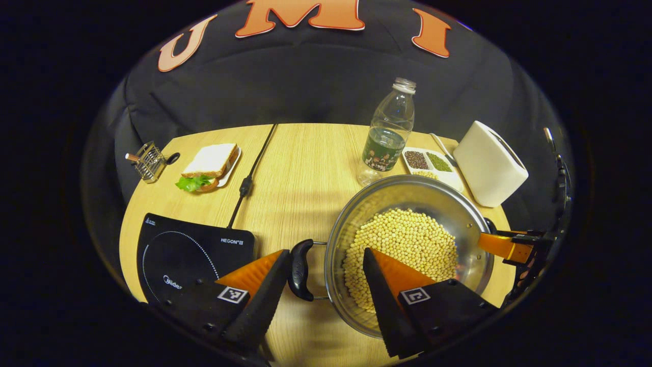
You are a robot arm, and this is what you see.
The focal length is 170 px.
> What is the distance between the pot seen at column 407, row 250 and the wooden table seen at column 300, row 174, measured point to point?
252 millimetres
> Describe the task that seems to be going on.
A gripper seems to be handling a metal pan of pale yellow beans, perhaps to move or cook them.
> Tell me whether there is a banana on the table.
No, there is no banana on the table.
> What's the distance to the pot seen at column 407, row 250 from the camera position?
210 millimetres
> Is the sandwich seen at column 210, row 165 nearer than 650 millimetres to the camera or not?
yes
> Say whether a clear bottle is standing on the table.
Yes, it is.
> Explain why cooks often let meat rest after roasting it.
Resting helps the meat hold on to its juices when it is cut.
